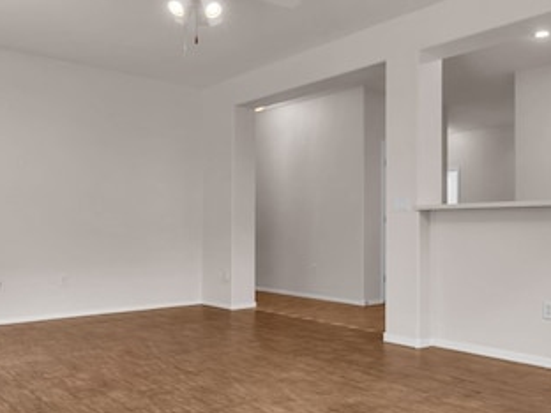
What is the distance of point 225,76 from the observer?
21.2 feet

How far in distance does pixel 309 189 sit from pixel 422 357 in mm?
3930

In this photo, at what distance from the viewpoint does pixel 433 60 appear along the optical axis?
4.32 meters

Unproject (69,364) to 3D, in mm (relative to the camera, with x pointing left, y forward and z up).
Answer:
(1459, 3870, -1139)

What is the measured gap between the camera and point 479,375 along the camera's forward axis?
336cm

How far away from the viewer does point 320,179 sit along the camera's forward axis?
7313mm

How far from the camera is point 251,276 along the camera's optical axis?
6.52 meters

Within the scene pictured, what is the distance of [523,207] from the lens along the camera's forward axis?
367 centimetres

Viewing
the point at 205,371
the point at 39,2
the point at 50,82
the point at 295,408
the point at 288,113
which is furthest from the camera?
the point at 288,113

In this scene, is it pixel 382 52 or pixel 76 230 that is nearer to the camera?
pixel 382 52

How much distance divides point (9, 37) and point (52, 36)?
43 centimetres

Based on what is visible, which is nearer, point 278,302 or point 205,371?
point 205,371

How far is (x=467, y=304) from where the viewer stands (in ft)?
13.3

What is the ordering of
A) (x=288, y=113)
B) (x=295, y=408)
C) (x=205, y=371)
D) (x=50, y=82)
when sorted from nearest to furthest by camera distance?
(x=295, y=408)
(x=205, y=371)
(x=50, y=82)
(x=288, y=113)

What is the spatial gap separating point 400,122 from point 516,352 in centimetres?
200

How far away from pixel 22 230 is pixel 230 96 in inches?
108

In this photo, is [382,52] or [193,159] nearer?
[382,52]

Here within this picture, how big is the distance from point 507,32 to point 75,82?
4.52m

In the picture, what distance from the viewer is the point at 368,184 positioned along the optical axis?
6757mm

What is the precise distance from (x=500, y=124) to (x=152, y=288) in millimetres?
6394

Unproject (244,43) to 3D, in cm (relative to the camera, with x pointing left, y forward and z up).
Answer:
(27, 517, 154)

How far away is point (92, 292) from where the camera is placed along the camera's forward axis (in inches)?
240

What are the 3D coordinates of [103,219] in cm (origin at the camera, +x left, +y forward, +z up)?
(194, 622, -17)
